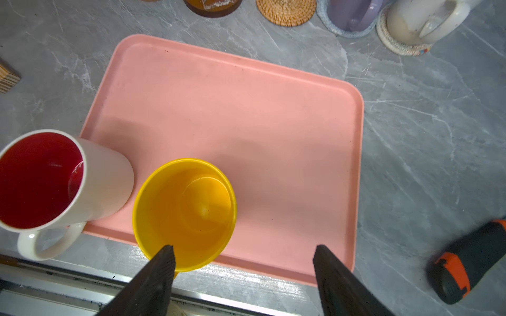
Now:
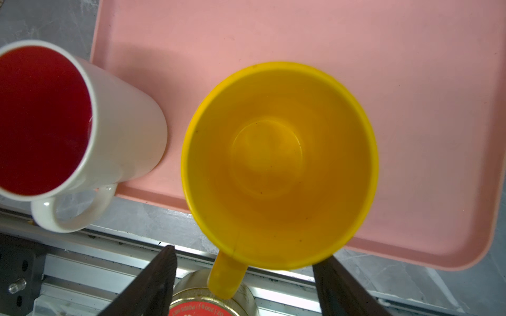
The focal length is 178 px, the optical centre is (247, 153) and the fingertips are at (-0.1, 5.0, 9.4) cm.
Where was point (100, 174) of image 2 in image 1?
[76, 214]
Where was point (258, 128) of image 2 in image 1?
[200, 182]
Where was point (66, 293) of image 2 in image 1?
out of view
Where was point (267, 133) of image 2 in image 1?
[206, 186]
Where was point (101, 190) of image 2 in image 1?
[71, 227]
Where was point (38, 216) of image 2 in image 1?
[22, 246]
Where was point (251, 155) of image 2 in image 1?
[194, 201]
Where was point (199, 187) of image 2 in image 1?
[145, 229]
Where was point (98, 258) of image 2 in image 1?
[52, 293]
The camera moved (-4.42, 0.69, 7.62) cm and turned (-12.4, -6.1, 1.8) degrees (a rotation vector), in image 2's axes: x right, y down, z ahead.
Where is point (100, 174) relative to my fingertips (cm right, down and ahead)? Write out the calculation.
In image 1: (76, 214)
Lens distortion: small
Corrected for the turn = (76, 214) rotated by (12.4, 6.1, -1.8) degrees = (117, 174)
Disparity in x = 117 - 100 = 17 px
Pixels from centre = 117 - 247 = -130 px
Depth = (focal length × move right - pixels from centre × move ahead) / disparity = (178 × (-4.42) - (-130) × 7.62) / 17 = (-786.76 - (-990.6)) / 17 = 203.84 / 17 = 12.0 cm
Right of the camera = (x - centre x) × depth / focal length = (100 - 247) × 12.0 / 178 = -9.9 cm
Down from the camera = (y - centre y) × depth / focal length = (174 - 153) × 12.0 / 178 = 1.4 cm
From the fingertips = (right, down, depth) - fingertips = (-9.9, 1.4, 12.0) - (-0.1, 5.0, 9.4) = (-9.8, -3.6, 2.6) cm
Between the fingers? no
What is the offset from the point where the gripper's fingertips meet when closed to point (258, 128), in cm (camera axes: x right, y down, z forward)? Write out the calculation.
In image 1: (200, 182)
Lens distortion: small
Corrected for the turn = (200, 182) rotated by (12.4, 6.1, -1.8) degrees = (221, 144)
Disparity in x = 221 - 258 = -37 px
Pixels from centre = 221 - 247 = -26 px
Depth = (focal length × move right - pixels from centre × move ahead) / disparity = (178 × (-4.42) - (-26) × 7.62) / (-37) = (-786.76 - (-198.12)) / (-37) = -588.64 / (-37) = 15.9 cm
Right of the camera = (x - centre x) × depth / focal length = (258 - 247) × 15.9 / 178 = 1.0 cm
Down from the camera = (y - centre y) × depth / focal length = (128 - 153) × 15.9 / 178 = -2.2 cm
From the fingertips = (right, down, depth) - fingertips = (1.0, -2.2, 15.9) - (-0.1, 5.0, 9.4) = (1.1, -7.2, 6.5) cm
Between the fingers? no
